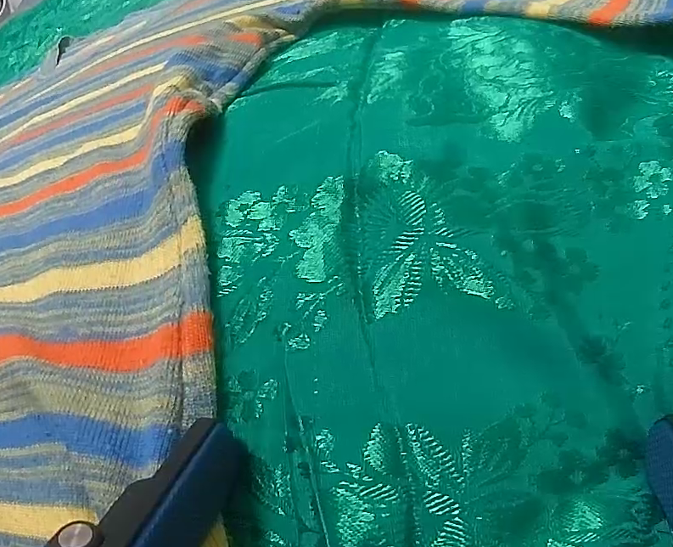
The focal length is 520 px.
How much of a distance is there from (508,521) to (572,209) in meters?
0.076

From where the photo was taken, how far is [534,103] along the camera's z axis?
0.146m

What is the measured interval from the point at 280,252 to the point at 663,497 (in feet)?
0.340

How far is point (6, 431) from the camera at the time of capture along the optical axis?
117mm

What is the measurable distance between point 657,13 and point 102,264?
0.726 ft

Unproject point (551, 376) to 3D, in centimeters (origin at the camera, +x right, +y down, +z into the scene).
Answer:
(4.2, 2.1, 9.6)

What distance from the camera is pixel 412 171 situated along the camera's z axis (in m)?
0.139

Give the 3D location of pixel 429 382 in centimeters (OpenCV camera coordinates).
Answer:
(1.8, 2.2, 10.2)

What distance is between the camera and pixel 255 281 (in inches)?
5.13

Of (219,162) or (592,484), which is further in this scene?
(219,162)

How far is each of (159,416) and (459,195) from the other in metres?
0.090

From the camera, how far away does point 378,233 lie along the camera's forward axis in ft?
0.420

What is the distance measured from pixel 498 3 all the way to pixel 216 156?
132 millimetres

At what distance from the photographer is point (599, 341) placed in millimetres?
98

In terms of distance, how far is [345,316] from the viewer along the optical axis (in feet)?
0.383

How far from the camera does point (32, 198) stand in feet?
0.634

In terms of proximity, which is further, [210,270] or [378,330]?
[210,270]

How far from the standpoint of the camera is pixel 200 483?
3.51 inches

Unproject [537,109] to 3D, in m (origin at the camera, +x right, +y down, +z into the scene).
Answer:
(0.059, -0.050, 0.144)

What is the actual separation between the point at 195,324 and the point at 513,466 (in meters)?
0.077

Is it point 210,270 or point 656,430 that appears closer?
point 656,430

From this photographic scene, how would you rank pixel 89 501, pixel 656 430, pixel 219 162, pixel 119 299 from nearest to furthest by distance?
pixel 656 430 → pixel 89 501 → pixel 119 299 → pixel 219 162

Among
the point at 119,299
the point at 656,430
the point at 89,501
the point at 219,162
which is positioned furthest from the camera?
the point at 219,162
